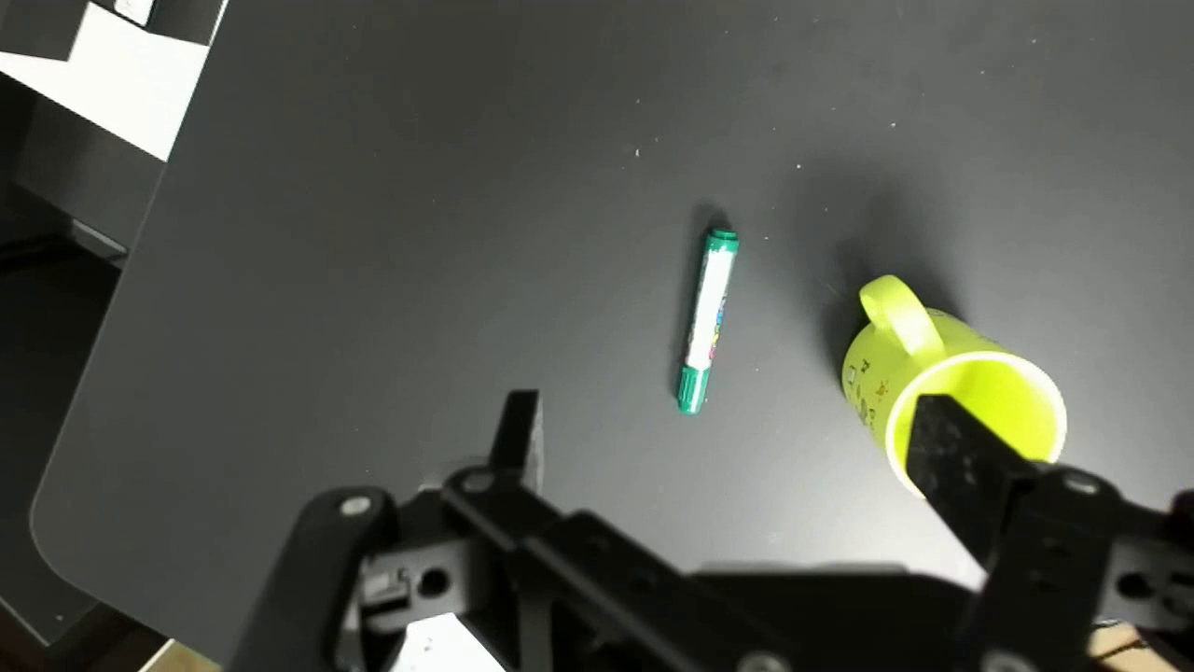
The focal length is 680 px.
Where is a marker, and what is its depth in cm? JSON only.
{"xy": [708, 318], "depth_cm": 41.7}
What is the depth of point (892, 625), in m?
0.087
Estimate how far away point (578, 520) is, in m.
0.098
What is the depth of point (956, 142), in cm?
38.9
